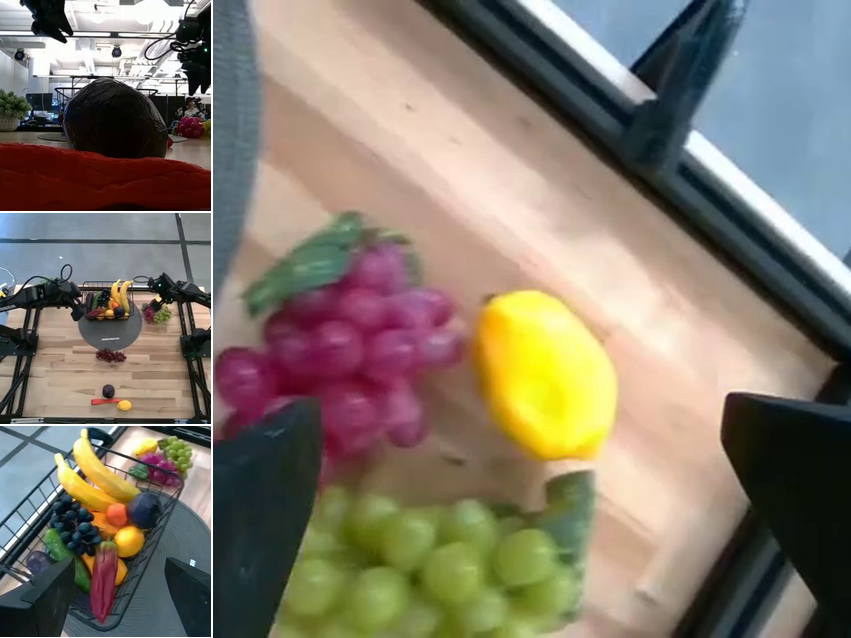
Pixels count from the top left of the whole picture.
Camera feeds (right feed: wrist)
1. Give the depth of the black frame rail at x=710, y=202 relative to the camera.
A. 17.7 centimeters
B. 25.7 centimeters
B. 25.7 centimeters
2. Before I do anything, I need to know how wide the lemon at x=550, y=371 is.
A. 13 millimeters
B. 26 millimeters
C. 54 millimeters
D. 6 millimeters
C. 54 millimeters
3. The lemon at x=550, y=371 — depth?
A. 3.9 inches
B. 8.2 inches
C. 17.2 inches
B. 8.2 inches
